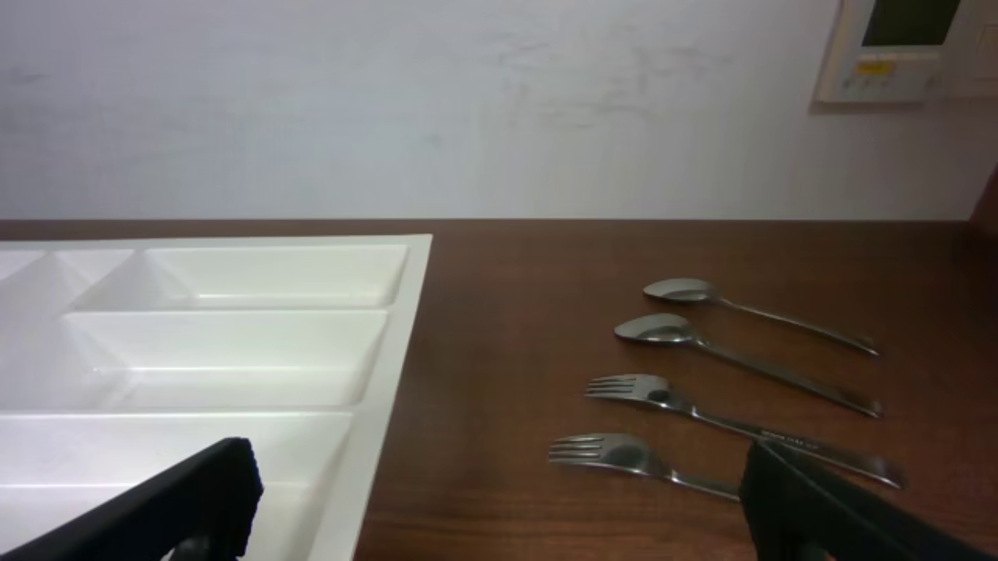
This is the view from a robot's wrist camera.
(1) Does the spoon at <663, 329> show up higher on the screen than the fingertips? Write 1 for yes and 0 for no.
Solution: 1
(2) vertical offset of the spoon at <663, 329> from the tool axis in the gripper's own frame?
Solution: 13.3cm down
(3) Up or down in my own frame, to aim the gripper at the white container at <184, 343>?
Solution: down
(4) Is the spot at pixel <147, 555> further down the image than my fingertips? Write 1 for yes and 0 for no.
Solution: 1
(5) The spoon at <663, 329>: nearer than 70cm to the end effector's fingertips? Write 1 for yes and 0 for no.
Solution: 1
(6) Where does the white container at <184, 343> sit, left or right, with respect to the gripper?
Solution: left
